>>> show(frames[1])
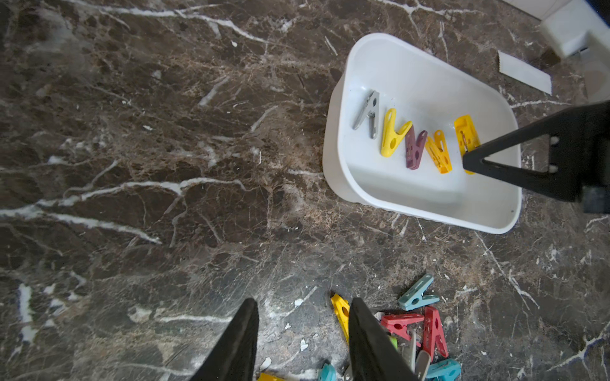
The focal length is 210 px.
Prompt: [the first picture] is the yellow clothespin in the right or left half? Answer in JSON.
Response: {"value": "right"}

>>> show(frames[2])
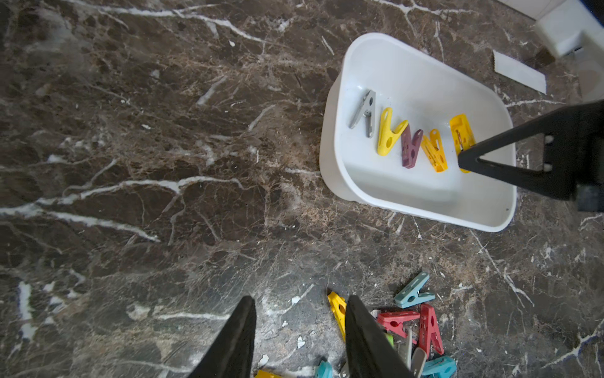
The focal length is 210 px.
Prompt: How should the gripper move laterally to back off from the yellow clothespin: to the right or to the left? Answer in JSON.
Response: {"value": "left"}

